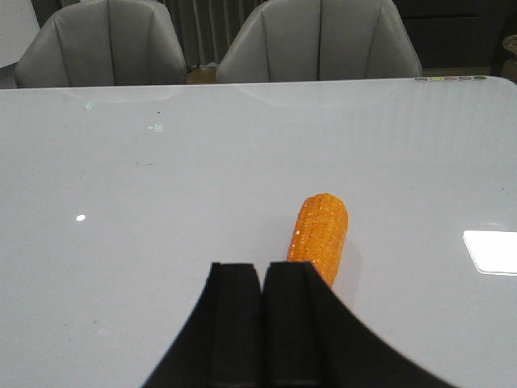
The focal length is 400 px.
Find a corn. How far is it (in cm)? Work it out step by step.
Position in the image: (321, 222)
Opposite edges: (294, 231), (343, 243)
Apparent size = √((343 − 294)² + (243 − 231)²) = 50 px
True size ≈ 4.2 cm
Depth = focal length × true size / apparent size = 400 × 4.2 / 50 = 33.6 cm
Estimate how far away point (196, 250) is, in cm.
39.3
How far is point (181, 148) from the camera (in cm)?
59.7
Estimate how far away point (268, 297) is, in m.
0.100
